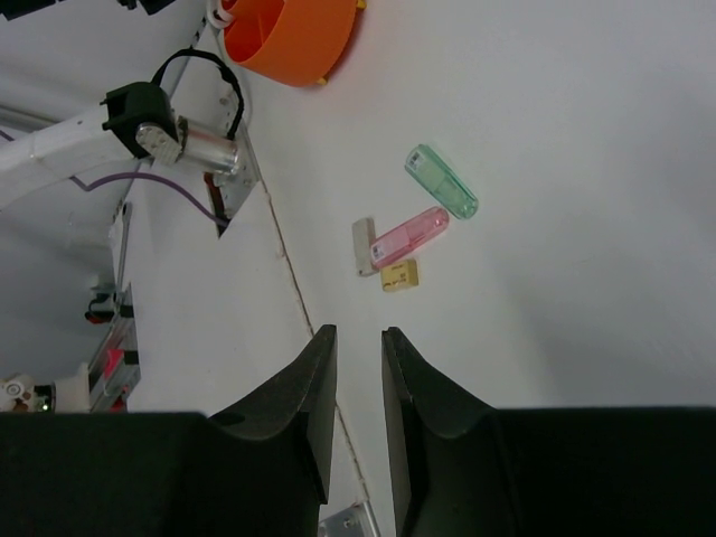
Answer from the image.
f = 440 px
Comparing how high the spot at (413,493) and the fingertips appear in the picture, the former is lower.
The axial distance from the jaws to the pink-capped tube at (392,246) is 19.6 centimetres.
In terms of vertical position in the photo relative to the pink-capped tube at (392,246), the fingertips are further down.
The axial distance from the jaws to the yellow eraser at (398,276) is 17.1 centimetres.
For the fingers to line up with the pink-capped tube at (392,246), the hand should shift 2.8 centimetres right.
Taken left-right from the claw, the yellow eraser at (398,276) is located 3.3 centimetres right.
